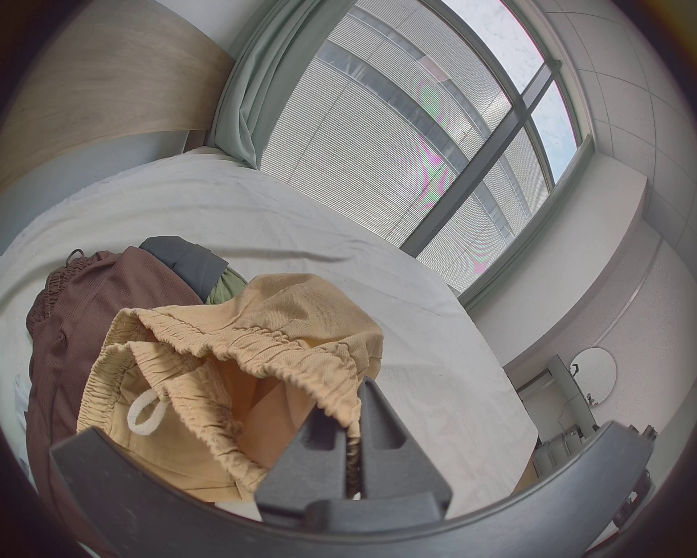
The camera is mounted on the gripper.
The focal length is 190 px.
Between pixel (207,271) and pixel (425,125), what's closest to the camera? Pixel (207,271)
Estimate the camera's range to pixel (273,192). About 757 millimeters
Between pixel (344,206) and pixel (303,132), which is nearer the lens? Pixel (303,132)
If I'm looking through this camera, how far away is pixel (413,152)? About 1054 millimeters
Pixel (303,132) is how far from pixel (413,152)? About 705 millimeters
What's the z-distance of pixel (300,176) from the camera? About 1028 millimeters
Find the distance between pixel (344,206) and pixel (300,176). About 347 millimeters
